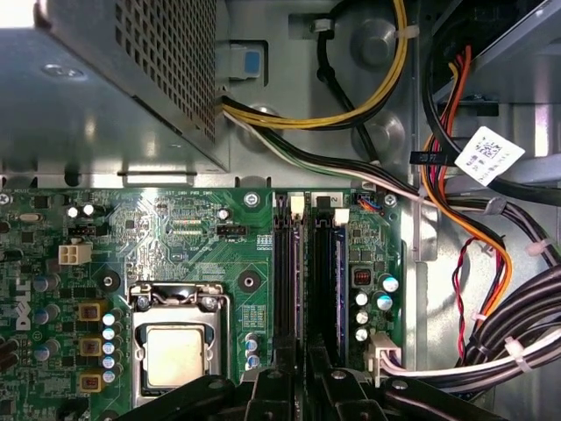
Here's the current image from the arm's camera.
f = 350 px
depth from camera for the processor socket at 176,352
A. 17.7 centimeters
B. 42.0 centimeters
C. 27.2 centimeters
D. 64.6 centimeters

A

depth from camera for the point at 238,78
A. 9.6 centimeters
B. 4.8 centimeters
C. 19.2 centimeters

C

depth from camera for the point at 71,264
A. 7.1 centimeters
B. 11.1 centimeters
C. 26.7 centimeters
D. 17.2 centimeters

D

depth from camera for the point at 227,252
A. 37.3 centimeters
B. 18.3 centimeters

B

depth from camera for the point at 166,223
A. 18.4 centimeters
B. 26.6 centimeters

A

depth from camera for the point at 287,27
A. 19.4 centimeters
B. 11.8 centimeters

A

